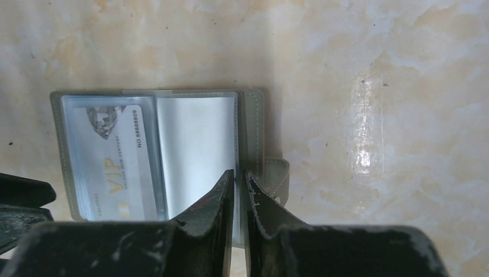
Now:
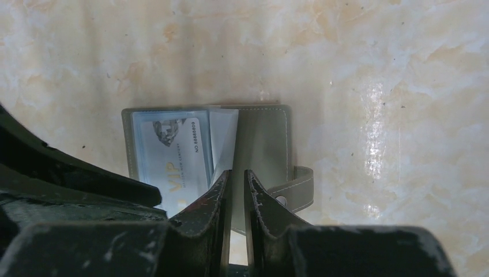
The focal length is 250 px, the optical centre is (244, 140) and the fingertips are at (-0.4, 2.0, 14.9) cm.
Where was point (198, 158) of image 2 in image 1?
[141, 154]
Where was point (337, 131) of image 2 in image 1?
[308, 116]
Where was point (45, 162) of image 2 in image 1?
out of view
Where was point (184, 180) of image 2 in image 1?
[126, 180]
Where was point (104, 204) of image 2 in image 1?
out of view
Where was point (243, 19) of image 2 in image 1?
out of view
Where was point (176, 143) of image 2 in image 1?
[115, 136]
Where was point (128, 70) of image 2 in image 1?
[55, 47]
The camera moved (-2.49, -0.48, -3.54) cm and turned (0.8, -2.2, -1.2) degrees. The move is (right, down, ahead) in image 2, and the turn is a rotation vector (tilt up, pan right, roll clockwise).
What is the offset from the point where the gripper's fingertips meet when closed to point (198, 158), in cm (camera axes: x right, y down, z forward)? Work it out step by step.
Match in image 1: (141, 154)
Lens distortion: small
Corrected for the turn = (141, 154) rotated by (-0.8, 2.2, 1.2) degrees = (152, 155)
Shift in x = 152 − 198 = -46 px
Pixels from centre = 152 − 244 = -92 px
Depth = (focal length × move right − pixels from centre × move ahead) / shift = (250 × (-2.49) − (-92) × (-3.54)) / (-46) = (-622.5 − 325.68) / (-46) = -948.18 / (-46) = 20.6 cm
Right of the camera = (x − centre x) × depth / focal length = (198 − 244) × 20.6 / 250 = -3.8 cm
Down from the camera = (y − centre y) × depth / focal length = (158 − 140) × 20.6 / 250 = 1.5 cm
Offset = (right, down, depth) − fingertips = (-3.8, 1.5, 20.6) − (-0.4, 2.0, 14.9) = (-3.4, -0.5, 5.7) cm
If I closed now, would that point be between the fingertips? no
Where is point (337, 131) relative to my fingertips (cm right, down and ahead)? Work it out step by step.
Match in image 1: (308, 116)
Lens distortion: small
Corrected for the turn = (308, 116) rotated by (-0.8, 2.2, 1.2) degrees = (319, 121)
Shift in x = 319 − 337 = -18 px
Pixels from centre = 319 − 244 = 75 px
Depth = (focal length × move right − pixels from centre × move ahead) / shift = (250 × (-2.49) − 75 × (-3.54)) / (-18) = (-622.5 − (-265.5)) / (-18) = -357 / (-18) = 19.8 cm
Right of the camera = (x − centre x) × depth / focal length = (337 − 244) × 19.8 / 250 = 7.4 cm
Down from the camera = (y − centre y) × depth / focal length = (131 − 140) × 19.8 / 250 = -0.7 cm
Offset = (right, down, depth) − fingertips = (7.4, -0.7, 19.8) − (-0.4, 2.0, 14.9) = (7.8, -2.7, 4.9) cm
If I closed now, would that point be between the fingertips? no
